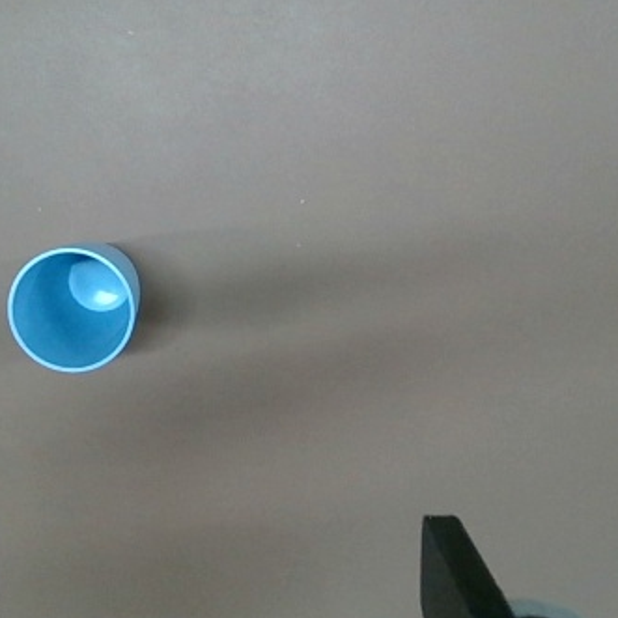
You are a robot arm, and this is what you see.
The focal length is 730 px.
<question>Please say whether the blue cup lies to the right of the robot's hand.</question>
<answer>No</answer>
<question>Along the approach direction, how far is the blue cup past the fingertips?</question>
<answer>37.5 centimeters</answer>
